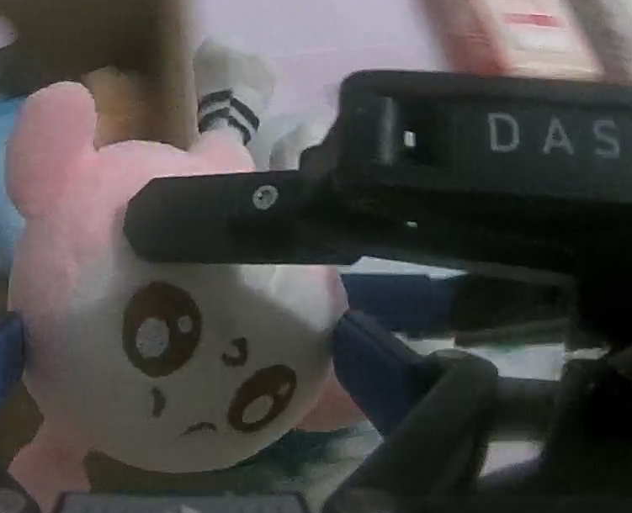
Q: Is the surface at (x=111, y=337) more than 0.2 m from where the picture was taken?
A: No.
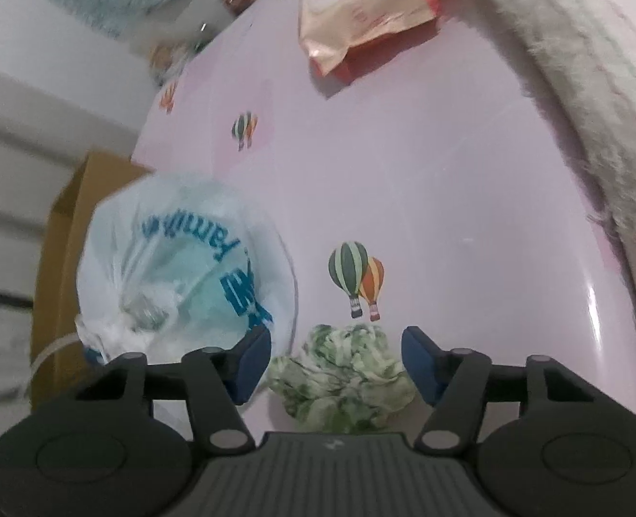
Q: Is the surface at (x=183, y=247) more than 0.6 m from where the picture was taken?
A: No.
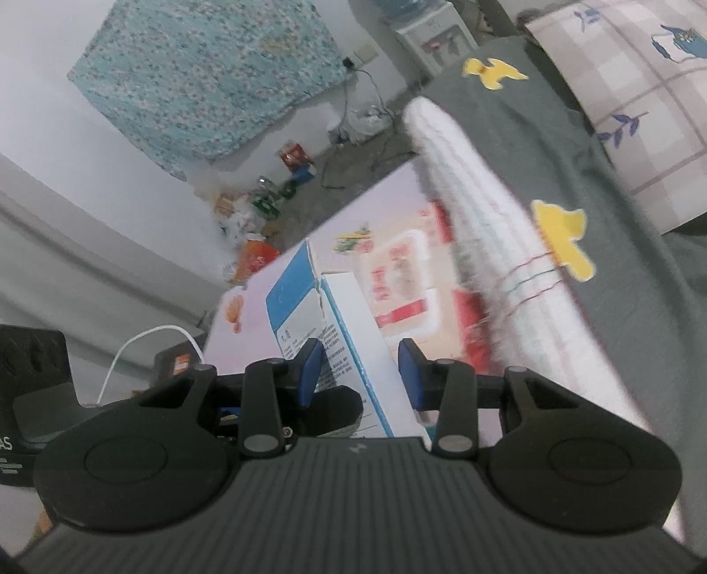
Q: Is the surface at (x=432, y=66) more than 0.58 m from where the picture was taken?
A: Yes.
